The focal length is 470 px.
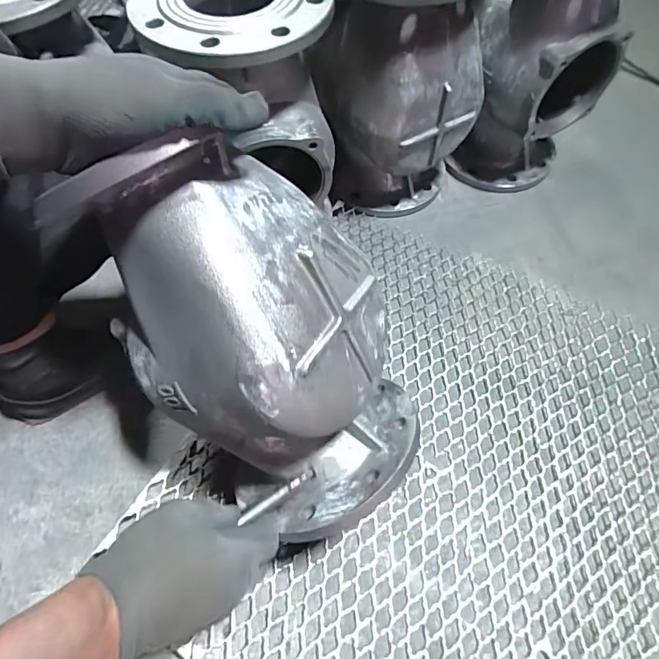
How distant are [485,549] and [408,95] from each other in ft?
1.85

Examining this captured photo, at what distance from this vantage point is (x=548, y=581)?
550 mm

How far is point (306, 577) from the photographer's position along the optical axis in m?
0.55

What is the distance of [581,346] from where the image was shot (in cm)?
66.5

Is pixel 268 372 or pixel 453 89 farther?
pixel 453 89

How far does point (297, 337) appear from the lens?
359 millimetres

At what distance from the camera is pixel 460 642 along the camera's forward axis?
527 mm

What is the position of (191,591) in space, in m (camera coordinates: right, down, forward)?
(-0.094, 0.176, 0.335)

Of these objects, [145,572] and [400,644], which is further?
[400,644]

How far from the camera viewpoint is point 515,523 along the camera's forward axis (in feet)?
1.90

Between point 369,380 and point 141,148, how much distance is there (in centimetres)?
26.6

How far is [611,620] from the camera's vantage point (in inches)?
20.99

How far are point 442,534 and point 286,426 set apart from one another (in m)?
0.31

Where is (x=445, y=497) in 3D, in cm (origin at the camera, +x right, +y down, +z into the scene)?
(14.1, 20.1, 59.2)

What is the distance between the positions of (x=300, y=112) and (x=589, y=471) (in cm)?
56.8

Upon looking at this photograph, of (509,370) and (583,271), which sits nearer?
(509,370)

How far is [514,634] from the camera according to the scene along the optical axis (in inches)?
20.80

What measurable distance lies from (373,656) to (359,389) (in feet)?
1.00

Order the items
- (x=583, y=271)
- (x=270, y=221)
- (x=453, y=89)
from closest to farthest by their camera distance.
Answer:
(x=270, y=221) < (x=453, y=89) < (x=583, y=271)

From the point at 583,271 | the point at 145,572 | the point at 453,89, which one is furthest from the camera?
the point at 583,271

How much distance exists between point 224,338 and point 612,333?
575 mm

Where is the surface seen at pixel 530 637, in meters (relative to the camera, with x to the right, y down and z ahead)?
(0.212, 0.321, 0.527)

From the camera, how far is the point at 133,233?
347 mm
